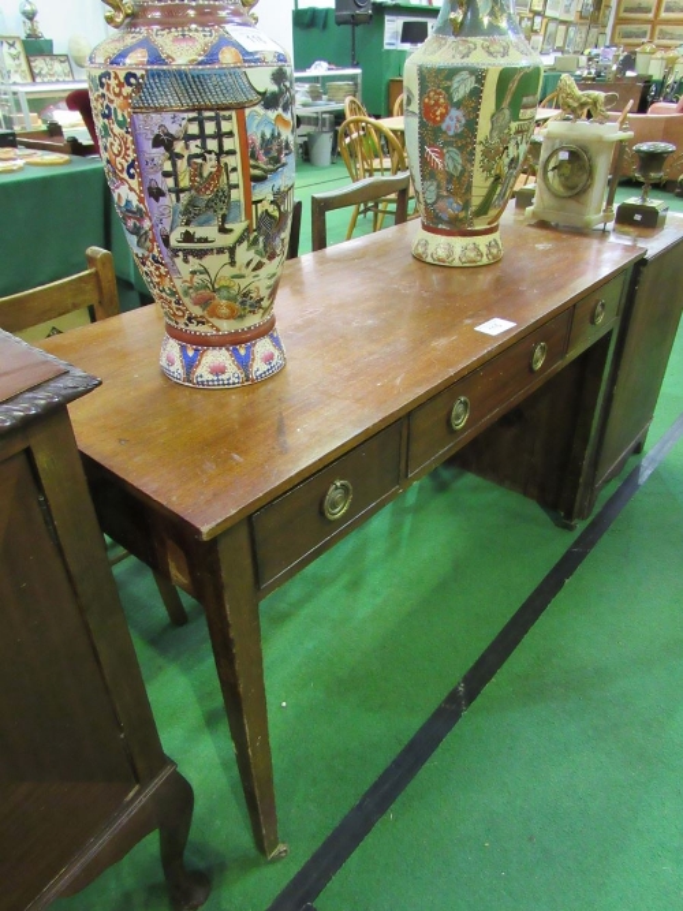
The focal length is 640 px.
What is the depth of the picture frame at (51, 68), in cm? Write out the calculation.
Opposite edges: (30, 70), (72, 67)
Real size ≈ 29.6 cm
Size in the image = √((72 - 30)² + (70 - 67)²) = 42 px
Distance from the camera = focal length × real size / size in the image = 640 × 29.6 / 42 = 451.0 cm
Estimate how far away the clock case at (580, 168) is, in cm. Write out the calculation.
Opposite edges: (590, 120), (568, 229)
Real size ≈ 22.7 cm
Size in the image = √((590 - 568)² + (229 - 120)²) = 111 px
Distance from the camera = focal length × real size / size in the image = 640 × 22.7 / 111 = 130.9 cm
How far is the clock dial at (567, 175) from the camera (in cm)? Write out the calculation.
Opposite edges: (567, 145), (567, 198)
Real size ≈ 11.1 cm
Size in the image = 198 - 145 = 53 px
Distance from the camera = focal length × real size / size in the image = 640 × 11.1 / 53 = 134.0 cm
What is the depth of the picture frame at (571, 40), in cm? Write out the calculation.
Opposite edges: (573, 22), (571, 54)
Real size ≈ 40.5 cm
Size in the image = √((573 - 571)² + (54 - 22)²) = 32 px
Distance from the camera = focal length × real size / size in the image = 640 × 40.5 / 32 = 810.0 cm
